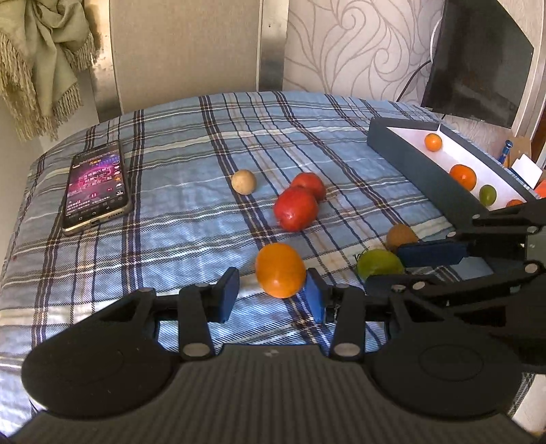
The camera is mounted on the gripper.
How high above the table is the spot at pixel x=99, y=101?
Approx. 31mm.
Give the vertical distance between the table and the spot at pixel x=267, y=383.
Approx. 88mm.
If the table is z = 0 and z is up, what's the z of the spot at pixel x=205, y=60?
Approx. 71mm.
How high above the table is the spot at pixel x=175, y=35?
Approx. 131mm.
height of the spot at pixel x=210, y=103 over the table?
Approx. 21mm.
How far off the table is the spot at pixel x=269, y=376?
Approx. 87mm.
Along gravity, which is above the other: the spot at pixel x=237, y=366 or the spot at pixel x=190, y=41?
The spot at pixel x=190, y=41.
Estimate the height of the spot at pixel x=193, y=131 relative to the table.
Approx. 0mm.
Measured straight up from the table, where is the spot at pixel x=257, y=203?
Approx. 0mm.
